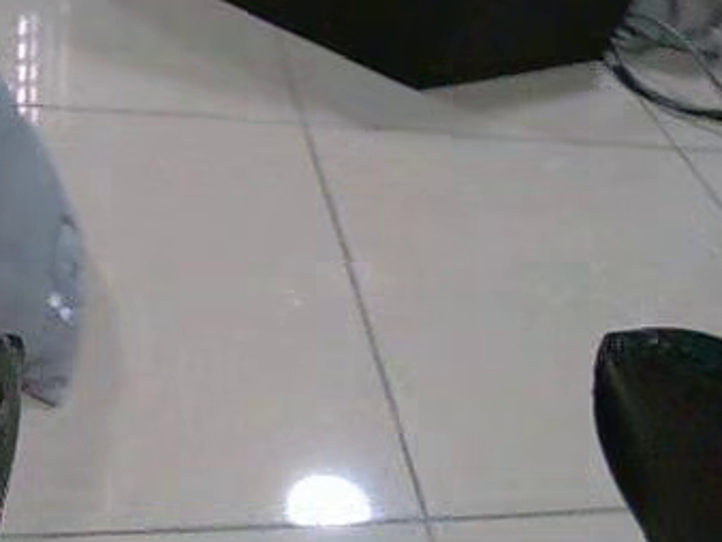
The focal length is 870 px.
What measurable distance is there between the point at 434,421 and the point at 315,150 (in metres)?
0.357

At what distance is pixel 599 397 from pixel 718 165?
45.06 inches

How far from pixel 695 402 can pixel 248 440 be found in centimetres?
64.0

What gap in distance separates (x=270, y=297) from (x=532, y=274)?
28.5cm

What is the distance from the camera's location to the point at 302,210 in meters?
0.905

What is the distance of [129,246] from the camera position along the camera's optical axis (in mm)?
812

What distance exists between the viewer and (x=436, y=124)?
1.073 m

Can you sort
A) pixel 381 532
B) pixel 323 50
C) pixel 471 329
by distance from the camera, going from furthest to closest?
pixel 323 50 → pixel 471 329 → pixel 381 532

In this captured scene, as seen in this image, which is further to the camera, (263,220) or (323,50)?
(323,50)

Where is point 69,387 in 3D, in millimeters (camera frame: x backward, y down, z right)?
(-688, 97, -241)

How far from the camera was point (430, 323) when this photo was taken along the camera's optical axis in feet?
2.781

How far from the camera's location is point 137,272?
0.793m

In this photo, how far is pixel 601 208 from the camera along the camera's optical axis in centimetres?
103.5

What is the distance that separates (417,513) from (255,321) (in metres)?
0.226

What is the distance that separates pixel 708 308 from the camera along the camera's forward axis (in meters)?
0.955

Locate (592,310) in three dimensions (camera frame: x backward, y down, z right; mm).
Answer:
(-911, 41, 231)

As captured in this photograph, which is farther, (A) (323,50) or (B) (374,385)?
(A) (323,50)

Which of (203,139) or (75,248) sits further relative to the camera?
(203,139)

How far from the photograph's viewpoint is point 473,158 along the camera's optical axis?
104.1cm

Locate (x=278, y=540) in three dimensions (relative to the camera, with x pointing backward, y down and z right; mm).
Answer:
(-646, 205, -63)

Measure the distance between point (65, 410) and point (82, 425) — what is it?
0.065ft

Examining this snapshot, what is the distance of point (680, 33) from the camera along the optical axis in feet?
4.460

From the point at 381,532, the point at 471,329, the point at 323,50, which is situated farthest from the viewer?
the point at 323,50
